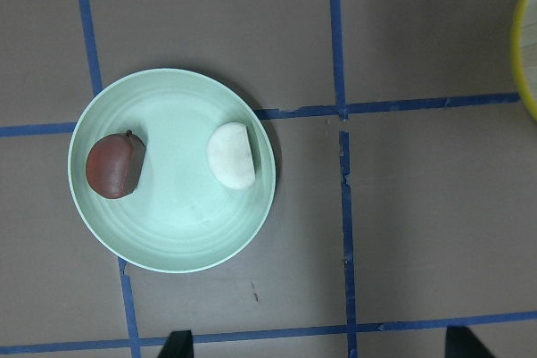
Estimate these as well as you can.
How far do I shift left or right to line up with the plate near (x=181, y=223)? Use cm. Digits only. Positive means right.
Answer: -12.2
How far must I push the gripper forward so the fingertips line up with the plate near (x=181, y=223)? Use cm. Digits only.
Answer: 27.3
